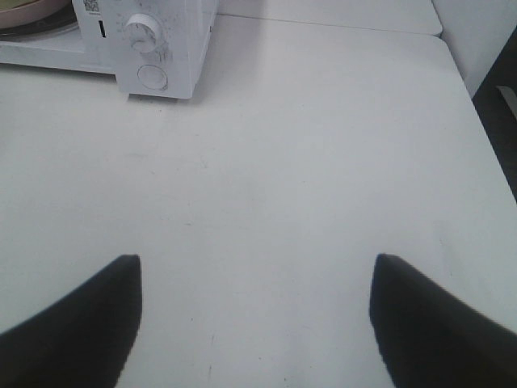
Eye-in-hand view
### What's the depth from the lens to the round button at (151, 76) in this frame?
I'd estimate 493 millimeters.

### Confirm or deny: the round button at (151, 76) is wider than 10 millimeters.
Yes

